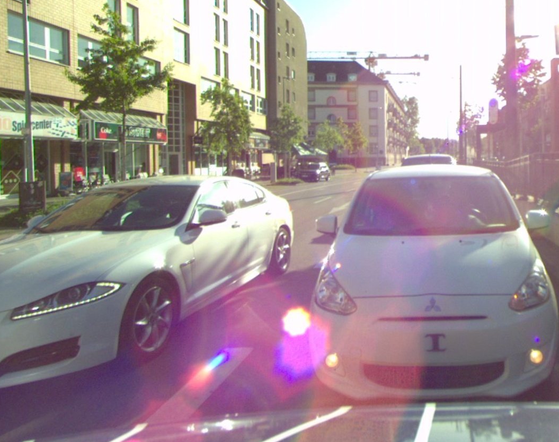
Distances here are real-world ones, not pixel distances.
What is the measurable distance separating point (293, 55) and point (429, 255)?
58184mm

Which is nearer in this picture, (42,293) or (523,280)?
(523,280)

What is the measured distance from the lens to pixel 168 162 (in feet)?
125

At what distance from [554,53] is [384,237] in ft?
17.8

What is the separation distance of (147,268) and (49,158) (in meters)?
24.6

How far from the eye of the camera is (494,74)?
1566 cm

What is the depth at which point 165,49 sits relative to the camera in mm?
34059

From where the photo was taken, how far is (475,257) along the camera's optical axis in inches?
127

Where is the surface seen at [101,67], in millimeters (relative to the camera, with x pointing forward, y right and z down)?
(19218, -5795, -5492)

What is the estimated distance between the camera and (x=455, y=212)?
431 centimetres

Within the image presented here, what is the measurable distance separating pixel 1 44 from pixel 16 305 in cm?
2250

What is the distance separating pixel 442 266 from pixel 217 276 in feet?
9.30

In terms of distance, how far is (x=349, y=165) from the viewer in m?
69.9

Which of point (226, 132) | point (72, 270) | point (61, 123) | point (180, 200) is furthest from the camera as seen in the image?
point (226, 132)

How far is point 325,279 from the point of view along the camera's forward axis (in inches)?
132

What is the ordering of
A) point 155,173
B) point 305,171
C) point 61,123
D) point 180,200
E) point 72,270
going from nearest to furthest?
point 72,270
point 180,200
point 61,123
point 155,173
point 305,171

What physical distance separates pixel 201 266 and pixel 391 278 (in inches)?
96.3

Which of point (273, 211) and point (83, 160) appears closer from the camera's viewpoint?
point (273, 211)

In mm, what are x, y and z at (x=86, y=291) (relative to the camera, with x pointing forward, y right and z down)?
(4177, -1272, 477)

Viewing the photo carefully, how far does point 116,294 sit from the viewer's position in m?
4.20

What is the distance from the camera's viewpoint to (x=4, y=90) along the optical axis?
78.6ft

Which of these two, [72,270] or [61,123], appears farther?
[61,123]

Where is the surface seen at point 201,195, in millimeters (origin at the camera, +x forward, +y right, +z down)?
(5883, -752, -301)
